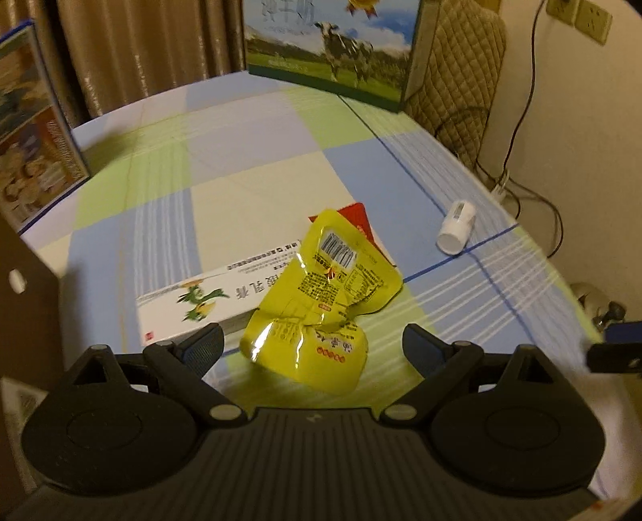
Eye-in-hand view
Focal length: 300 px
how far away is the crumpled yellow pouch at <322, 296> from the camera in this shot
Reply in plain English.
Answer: Depth: 187 millimeters.
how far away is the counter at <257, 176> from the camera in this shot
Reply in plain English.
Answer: Depth: 289 millimeters.
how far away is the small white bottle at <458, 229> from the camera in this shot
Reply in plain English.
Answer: Depth: 227 millimeters.
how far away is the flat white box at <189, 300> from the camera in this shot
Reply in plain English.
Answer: Depth: 182 millimeters.
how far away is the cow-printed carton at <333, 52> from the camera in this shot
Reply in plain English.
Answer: Depth: 347 millimeters.
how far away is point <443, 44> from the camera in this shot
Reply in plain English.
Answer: Depth: 477 millimeters.
